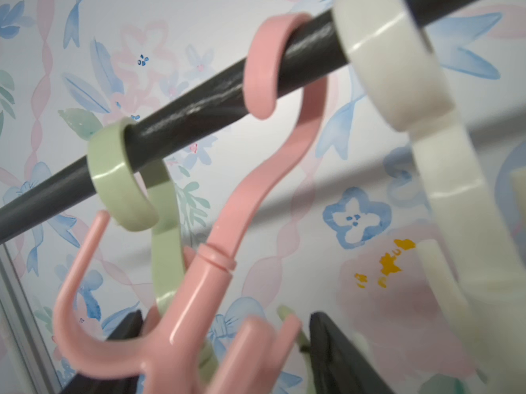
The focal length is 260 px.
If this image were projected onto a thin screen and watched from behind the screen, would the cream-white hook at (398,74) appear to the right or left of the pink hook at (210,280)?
left
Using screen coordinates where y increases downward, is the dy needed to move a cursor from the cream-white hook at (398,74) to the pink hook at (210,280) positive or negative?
positive
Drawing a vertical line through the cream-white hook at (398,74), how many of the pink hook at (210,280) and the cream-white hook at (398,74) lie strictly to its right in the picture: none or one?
none
